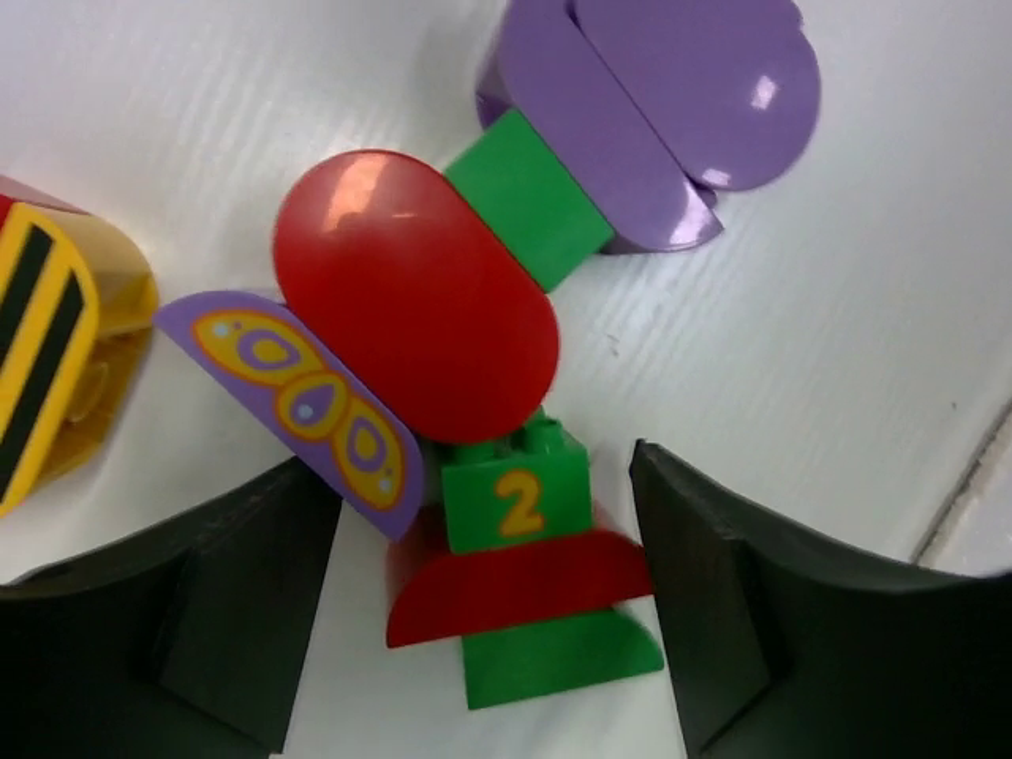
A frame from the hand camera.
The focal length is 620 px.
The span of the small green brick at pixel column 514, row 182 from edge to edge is 1.9 cm.
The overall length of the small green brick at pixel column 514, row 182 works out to 3.0 cm.
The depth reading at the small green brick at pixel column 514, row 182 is 11.9 cm.
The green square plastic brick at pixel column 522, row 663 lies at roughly 13.5 cm from the camera.
